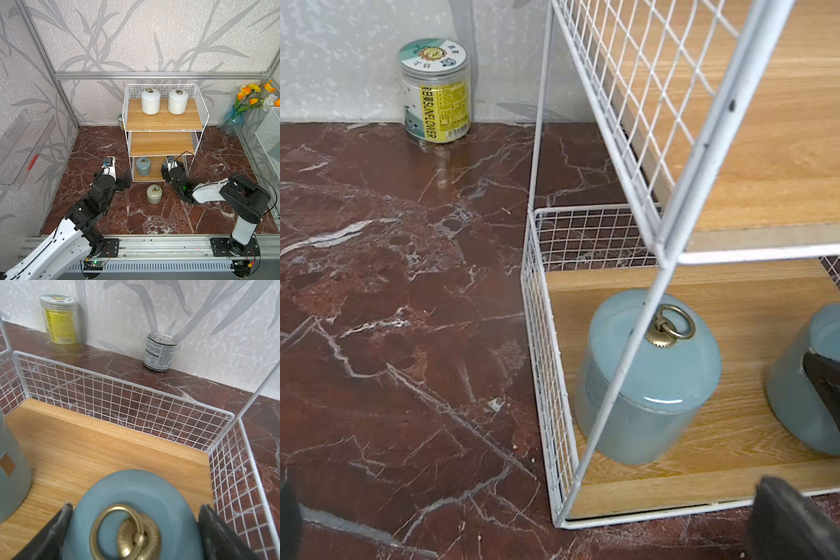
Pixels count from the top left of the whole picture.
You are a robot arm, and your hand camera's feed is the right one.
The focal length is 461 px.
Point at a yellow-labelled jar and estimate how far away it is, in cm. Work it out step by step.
Pixel: (434, 93)
Edge pixels: (402, 92), (470, 89)
Size in pixels = √((470 - 402)² + (92 - 89)²) = 68 px
Real size ≈ 7.7 cm
Distance from the camera = focal length × real size / size in pixels = 461 × 7.7 / 68 = 52.2 cm
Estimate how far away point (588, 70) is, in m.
0.197
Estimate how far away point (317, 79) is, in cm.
57.0
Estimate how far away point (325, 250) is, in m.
0.438
